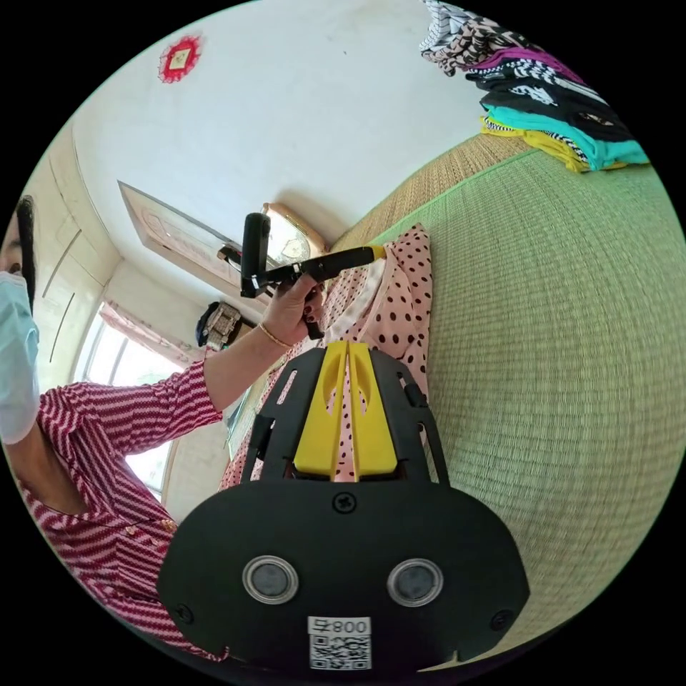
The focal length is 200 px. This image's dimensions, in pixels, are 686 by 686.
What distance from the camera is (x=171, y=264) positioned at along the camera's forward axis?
5.296ft

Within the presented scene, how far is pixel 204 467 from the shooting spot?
2.34 metres

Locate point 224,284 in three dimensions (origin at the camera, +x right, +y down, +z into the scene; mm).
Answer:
(-1299, -717, 1886)

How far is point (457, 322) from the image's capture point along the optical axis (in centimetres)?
19.1

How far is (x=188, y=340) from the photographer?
7.941ft

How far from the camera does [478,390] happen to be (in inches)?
5.71

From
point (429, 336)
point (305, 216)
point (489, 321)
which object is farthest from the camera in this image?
point (305, 216)

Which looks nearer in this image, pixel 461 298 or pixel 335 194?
pixel 461 298

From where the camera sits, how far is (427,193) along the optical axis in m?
0.37

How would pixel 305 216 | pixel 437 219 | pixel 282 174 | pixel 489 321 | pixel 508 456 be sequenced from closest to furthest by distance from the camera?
pixel 508 456 < pixel 489 321 < pixel 437 219 < pixel 282 174 < pixel 305 216

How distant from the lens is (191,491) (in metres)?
2.10

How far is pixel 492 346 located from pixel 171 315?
347.5 centimetres

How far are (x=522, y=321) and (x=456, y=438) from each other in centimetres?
11.6

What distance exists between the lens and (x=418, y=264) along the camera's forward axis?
0.24 meters

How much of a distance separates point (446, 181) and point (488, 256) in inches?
12.19

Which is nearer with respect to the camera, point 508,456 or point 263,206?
point 508,456

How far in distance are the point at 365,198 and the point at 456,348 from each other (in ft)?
2.54

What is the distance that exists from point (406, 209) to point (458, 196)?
0.18 m

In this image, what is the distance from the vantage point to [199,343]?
1.96 meters

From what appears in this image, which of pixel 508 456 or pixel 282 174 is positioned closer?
pixel 508 456

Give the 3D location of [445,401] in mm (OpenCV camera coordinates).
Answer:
(94, 47, 167)

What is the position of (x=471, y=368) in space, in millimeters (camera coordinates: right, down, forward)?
(116, 16, 159)

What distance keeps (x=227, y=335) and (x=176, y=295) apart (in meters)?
1.35
